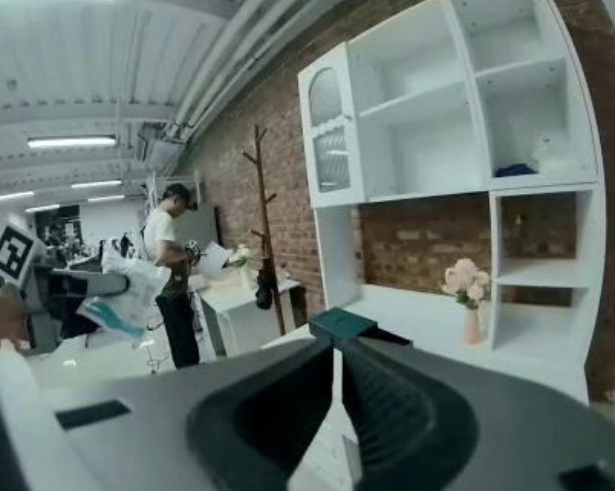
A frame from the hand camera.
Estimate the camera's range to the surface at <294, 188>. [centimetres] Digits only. 162.2
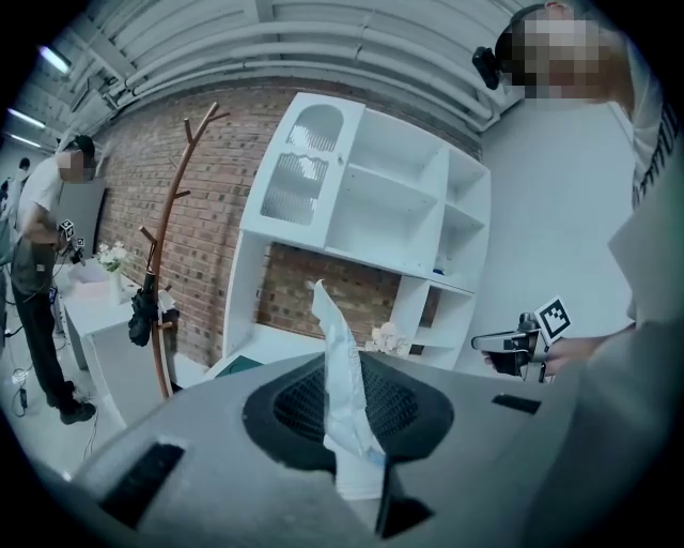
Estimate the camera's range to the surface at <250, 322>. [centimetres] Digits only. 73.9
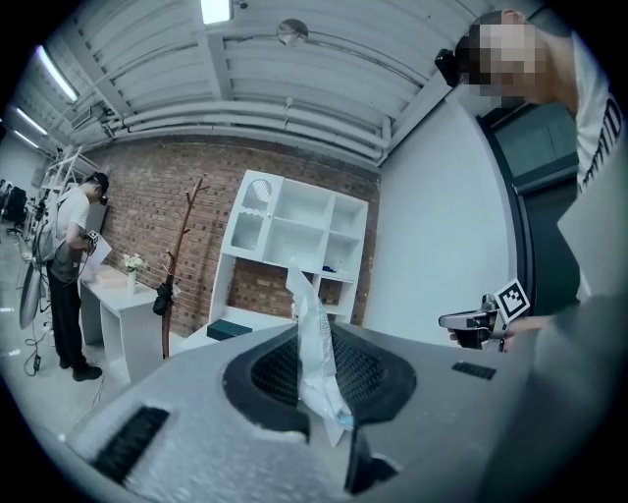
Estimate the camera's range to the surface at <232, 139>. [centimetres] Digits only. 137.1
